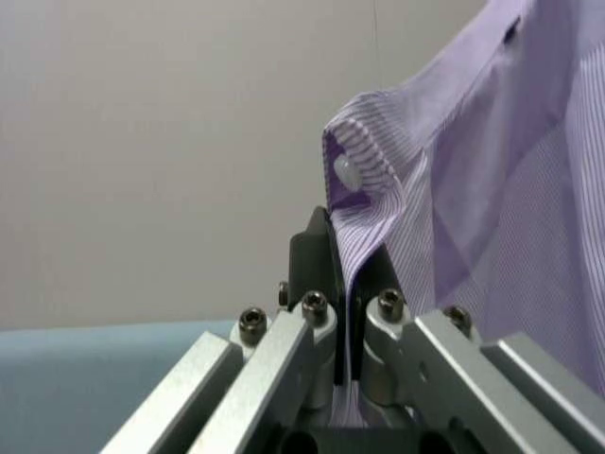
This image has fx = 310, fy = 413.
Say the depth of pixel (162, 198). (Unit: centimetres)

75.6 centimetres

